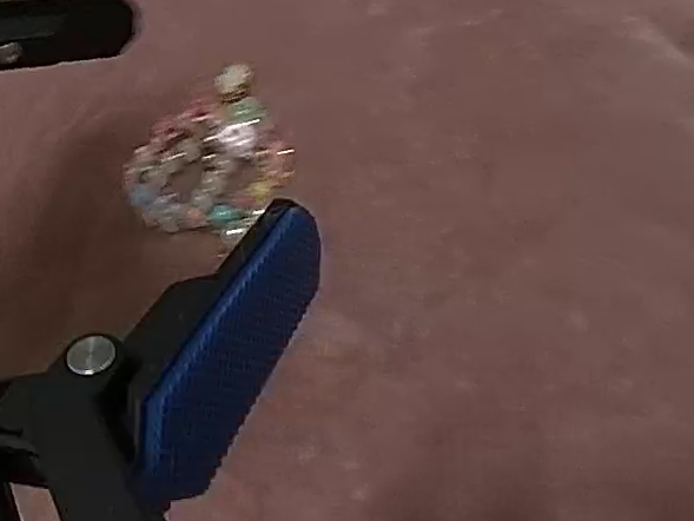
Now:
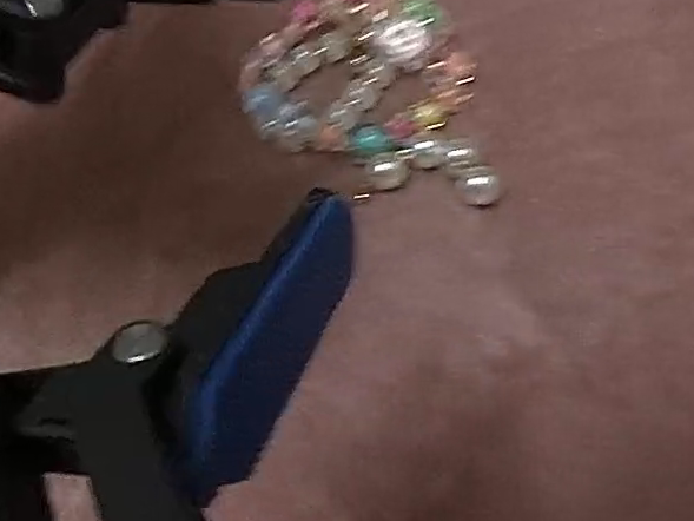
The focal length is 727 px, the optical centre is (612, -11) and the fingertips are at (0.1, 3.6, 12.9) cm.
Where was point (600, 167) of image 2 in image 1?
[384, 210]
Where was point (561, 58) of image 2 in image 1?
[350, 134]
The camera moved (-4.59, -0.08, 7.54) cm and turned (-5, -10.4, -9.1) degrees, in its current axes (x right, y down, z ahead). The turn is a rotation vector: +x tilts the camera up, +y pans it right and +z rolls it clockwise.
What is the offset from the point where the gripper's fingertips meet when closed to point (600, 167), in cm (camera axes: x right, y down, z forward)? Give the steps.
Same point in image 1: (384, 210)
Lens distortion: too large to triangulate
Depth ≈ 20.3 cm
Right of the camera = (x - centre x) * depth / focal length = (600 - 612) * 20.3 / 727 = -0.3 cm
Down from the camera = (y - centre y) * depth / focal length = (167 - (-11)) * 20.3 / 727 = 5.0 cm
From the fingertips = (right, down, depth) - fingertips = (-0.3, 5.0, 20.3) - (0.1, 3.6, 12.9) = (-0.4, 1.4, 7.4) cm
Would the fingertips close on that exact spot? no
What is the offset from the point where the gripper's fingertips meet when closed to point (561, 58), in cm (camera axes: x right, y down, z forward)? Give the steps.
Same point in image 1: (350, 134)
Lens distortion: too large to triangulate
Depth ≈ 22.8 cm
Right of the camera = (x - centre x) * depth / focal length = (561 - 612) * 22.8 / 727 = -1.6 cm
Down from the camera = (y - centre y) * depth / focal length = (58 - (-11)) * 22.8 / 727 = 2.2 cm
From the fingertips = (right, down, depth) - fingertips = (-1.6, 2.2, 22.8) - (0.1, 3.6, 12.9) = (-1.7, -1.4, 9.9) cm
Would the fingertips close on that exact spot? no
